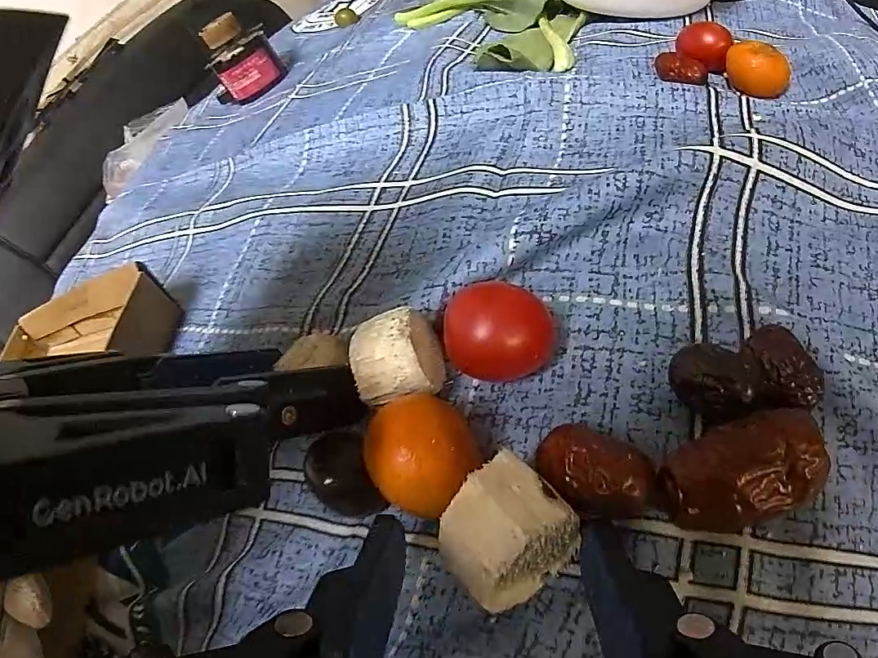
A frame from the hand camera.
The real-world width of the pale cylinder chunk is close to 1 inch.
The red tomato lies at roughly 5 inches from the camera.
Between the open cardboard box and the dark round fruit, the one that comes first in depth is the dark round fruit.
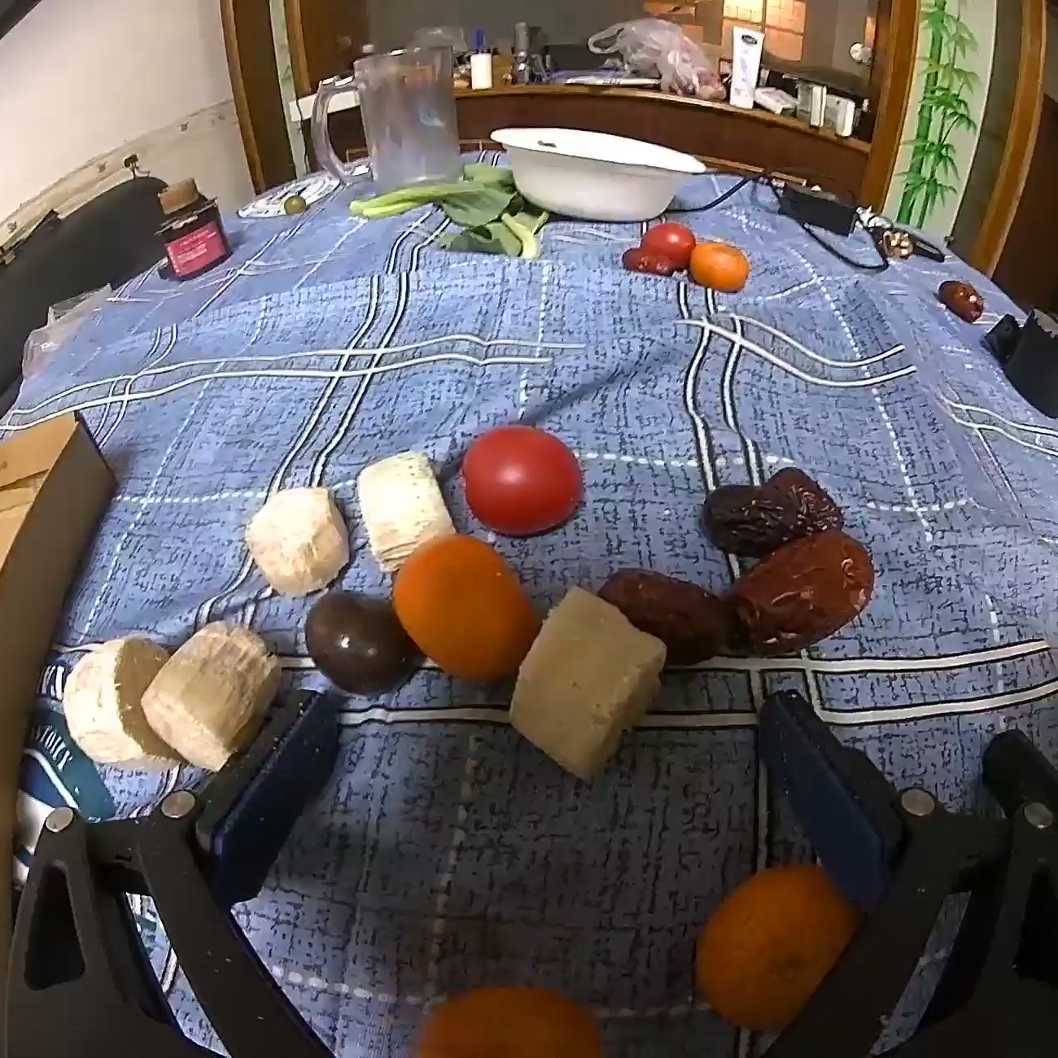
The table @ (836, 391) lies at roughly 7 inches from the camera.
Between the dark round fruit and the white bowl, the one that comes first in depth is the dark round fruit.
